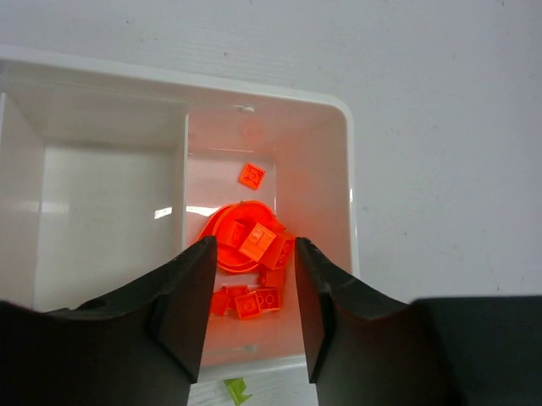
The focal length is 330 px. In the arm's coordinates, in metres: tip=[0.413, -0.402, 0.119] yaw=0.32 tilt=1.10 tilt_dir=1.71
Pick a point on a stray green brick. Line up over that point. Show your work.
Stray green brick: at (235, 386)
Where the gripper would land: (229, 251)
Gap right in the picture ≈ 0.012 m
Gap up in the picture ≈ -0.091 m
Picture right, in the arm's axes = (cos(yaw), sin(yaw)) = (cos(0.32), sin(0.32)) = (0.949, 0.315)
Picture up, in the arm's axes = (-sin(yaw), cos(yaw)) = (-0.315, 0.949)
Move = gap right × picture right + gap up × picture up = 0.012 × (0.949, 0.315) + (-0.091) × (-0.315, 0.949) = (0.040, -0.083) m
Target = tip + move = (0.413, -0.402) + (0.040, -0.083) = (0.453, -0.485) m
Length of the move = √(0.040² + (-0.083)²) = 0.092 m
Lined up to begin with (within 0.02 m)? 0.092 ≥ 0.02, so no
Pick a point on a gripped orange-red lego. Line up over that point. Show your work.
Gripped orange-red lego: at (251, 178)
Where the gripper would land: (229, 251)
Gap right in the picture ≈ 0.022 m
Gap up in the picture ≈ 0.058 m
Picture right, in the arm's axes = (cos(yaw), sin(yaw)) = (cos(0.32), sin(0.32)) = (0.949, 0.315)
Picture up, in the arm's axes = (-sin(yaw), cos(yaw)) = (-0.315, 0.949)
Move = gap right × picture right + gap up × picture up = 0.022 × (0.949, 0.315) + 0.058 × (-0.315, 0.949) = (0.003, 0.062) m
Target = tip + move = (0.413, -0.402) + (0.003, 0.062) = (0.416, -0.340) m
Length of the move = √(0.003² + 0.062²) = 0.062 m
Lined up to begin with (within 0.02 m)? 0.062 ≥ 0.02, so no
